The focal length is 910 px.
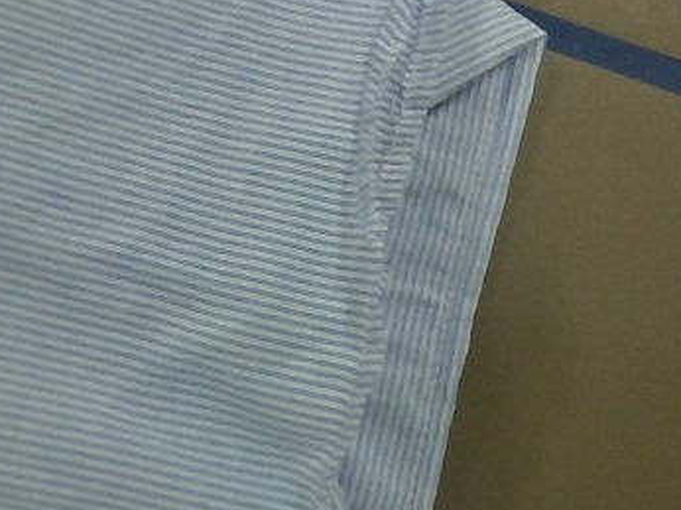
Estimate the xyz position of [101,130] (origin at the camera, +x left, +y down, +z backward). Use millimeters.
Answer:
(58, -30, -236)

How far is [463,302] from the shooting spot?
0.24 meters

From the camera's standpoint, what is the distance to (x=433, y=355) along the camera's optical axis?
0.24m

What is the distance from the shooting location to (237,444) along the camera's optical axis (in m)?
0.23

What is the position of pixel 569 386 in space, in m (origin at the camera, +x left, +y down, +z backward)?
(-0.063, 0.036, -0.245)

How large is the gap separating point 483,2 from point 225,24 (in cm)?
6.9

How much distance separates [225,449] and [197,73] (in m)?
0.10

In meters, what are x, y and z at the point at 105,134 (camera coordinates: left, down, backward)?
(0.058, -0.029, -0.236)

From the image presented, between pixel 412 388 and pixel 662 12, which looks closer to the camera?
pixel 412 388

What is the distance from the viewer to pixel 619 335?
0.812 feet

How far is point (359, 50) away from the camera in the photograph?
0.25 metres

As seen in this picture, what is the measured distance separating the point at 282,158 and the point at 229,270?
0.03 meters

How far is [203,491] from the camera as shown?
0.752ft

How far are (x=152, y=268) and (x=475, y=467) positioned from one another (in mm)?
98

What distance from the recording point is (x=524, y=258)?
0.816 feet

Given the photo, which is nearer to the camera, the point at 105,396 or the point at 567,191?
the point at 105,396

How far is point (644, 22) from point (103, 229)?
16.0 cm

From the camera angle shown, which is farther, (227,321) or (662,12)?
(662,12)

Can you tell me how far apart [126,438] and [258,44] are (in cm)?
10.5

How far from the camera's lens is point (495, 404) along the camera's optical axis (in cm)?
24.3

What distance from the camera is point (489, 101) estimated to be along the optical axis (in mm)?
251
